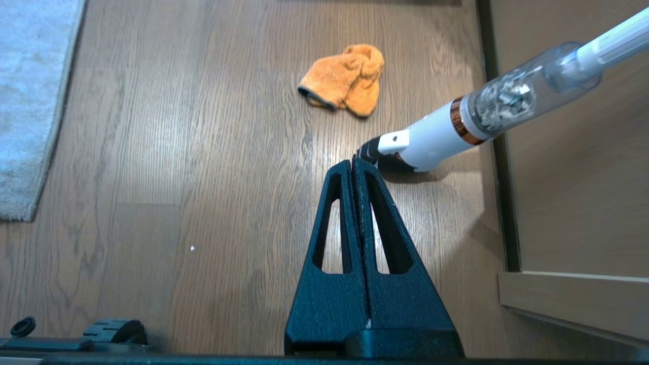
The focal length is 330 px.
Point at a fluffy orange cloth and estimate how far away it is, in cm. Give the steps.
Position in the image: (338, 84)
Opposite edges: (310, 69), (378, 83)
Size in the image = √((378 - 310)² + (83 - 69)²) = 69 px
Real size ≈ 14.7 cm
Distance = focal length × real size / size in the image = 330 × 14.7 / 69 = 70.3 cm
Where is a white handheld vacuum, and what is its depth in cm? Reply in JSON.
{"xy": [560, 75], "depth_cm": 35.2}
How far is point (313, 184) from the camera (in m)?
0.654
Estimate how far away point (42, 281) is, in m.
0.599
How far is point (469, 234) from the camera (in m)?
0.638
